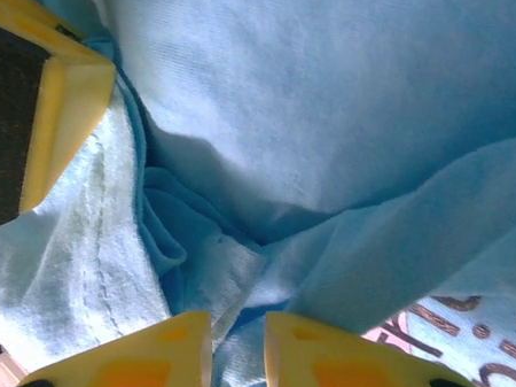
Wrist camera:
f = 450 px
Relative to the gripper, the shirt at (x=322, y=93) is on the right.
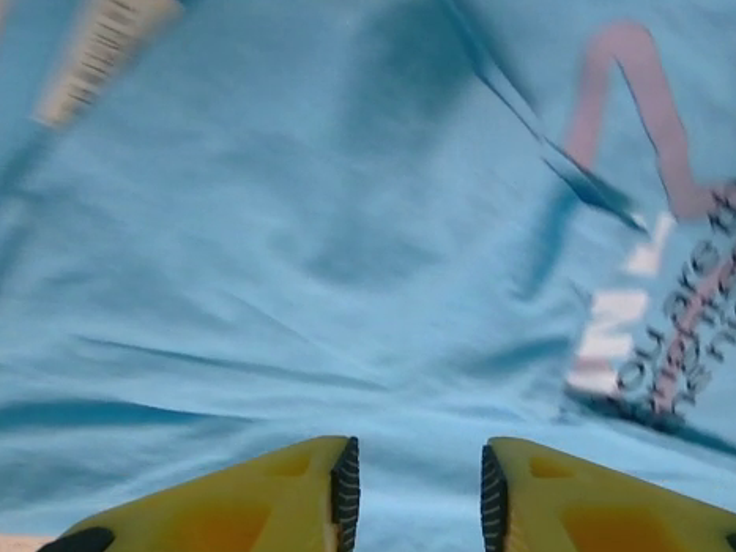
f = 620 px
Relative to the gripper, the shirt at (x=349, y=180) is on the left.
